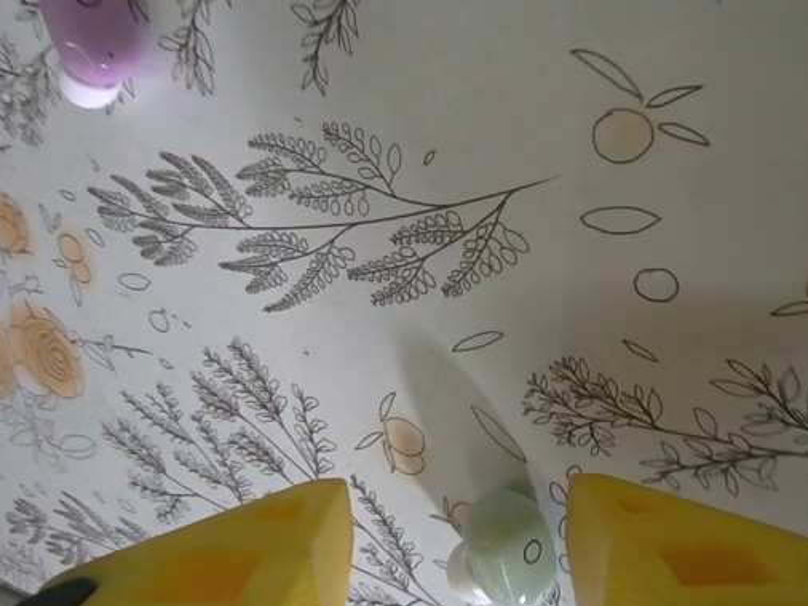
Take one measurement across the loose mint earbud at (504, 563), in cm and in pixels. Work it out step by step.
Physical span ≈ 1.9 cm
Endpoints: (489, 605), (529, 495)
Span in the image = √((529 − 489)² + (605 − 495)²) = 117 px
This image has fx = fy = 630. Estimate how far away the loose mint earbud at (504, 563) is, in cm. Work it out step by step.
Depth = focal length × physical span ÷ span in the image = 630 × 1.9 ÷ 117 = 10.2 cm
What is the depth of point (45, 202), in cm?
15.6
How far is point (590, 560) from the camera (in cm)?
8.1
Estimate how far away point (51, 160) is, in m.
0.149
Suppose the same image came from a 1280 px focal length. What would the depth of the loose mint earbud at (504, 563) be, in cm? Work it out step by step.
Depth = focal length × physical span ÷ span in the image = 1280 × 1.9 ÷ 117 = 20.8 cm
